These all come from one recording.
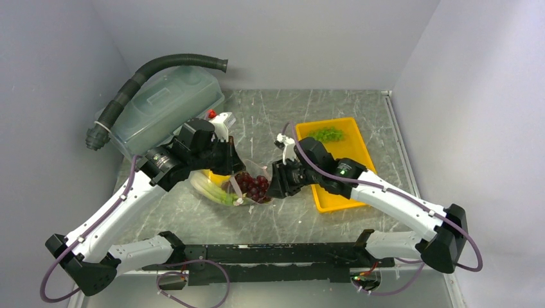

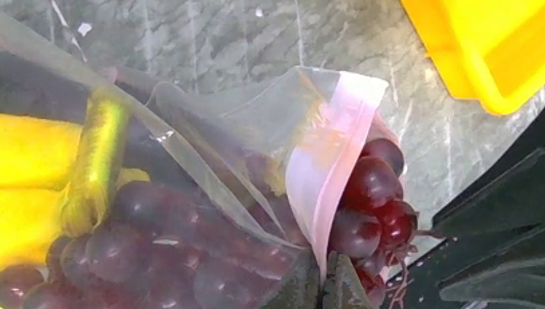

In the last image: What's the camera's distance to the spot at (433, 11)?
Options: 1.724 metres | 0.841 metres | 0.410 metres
0.410 metres
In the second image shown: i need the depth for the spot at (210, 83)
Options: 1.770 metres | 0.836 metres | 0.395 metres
0.395 metres
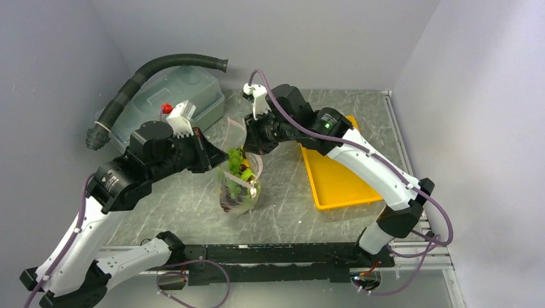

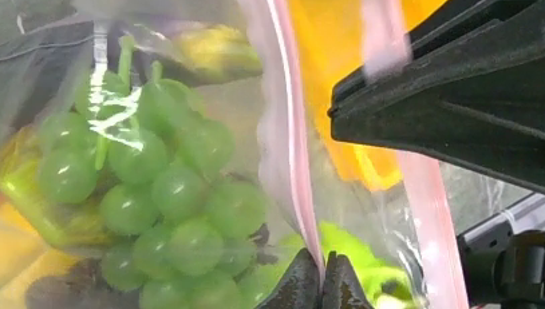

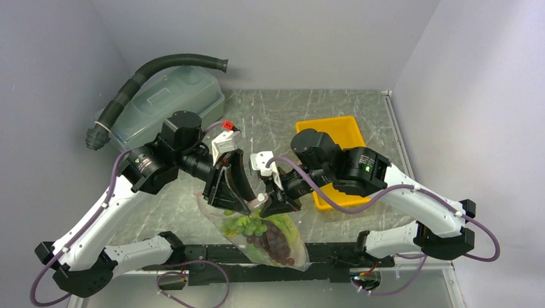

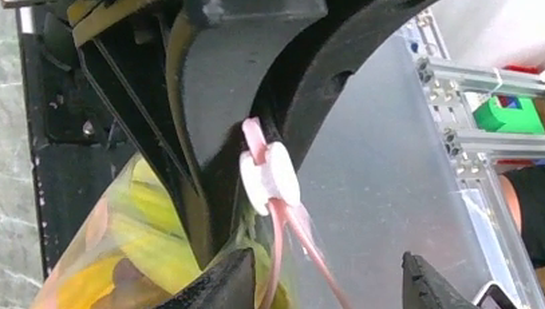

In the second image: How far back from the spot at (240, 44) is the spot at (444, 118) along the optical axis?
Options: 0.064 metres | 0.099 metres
0.064 metres
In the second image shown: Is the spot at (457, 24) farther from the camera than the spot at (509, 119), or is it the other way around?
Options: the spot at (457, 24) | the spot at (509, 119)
the spot at (509, 119)
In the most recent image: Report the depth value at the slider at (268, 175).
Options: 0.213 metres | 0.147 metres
0.147 metres
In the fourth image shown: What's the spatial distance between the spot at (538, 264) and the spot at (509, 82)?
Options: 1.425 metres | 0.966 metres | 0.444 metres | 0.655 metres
0.444 metres
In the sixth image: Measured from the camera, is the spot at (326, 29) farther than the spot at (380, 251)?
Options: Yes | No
No
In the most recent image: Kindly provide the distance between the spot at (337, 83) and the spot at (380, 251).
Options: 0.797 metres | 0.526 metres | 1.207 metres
0.526 metres
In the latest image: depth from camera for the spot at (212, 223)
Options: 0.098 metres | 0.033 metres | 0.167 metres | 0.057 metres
0.167 metres
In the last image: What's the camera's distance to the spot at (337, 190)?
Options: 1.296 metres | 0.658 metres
0.658 metres
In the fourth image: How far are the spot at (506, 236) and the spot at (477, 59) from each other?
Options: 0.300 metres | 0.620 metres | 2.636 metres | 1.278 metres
0.620 metres
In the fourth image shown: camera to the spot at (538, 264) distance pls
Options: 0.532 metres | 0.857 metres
0.532 metres
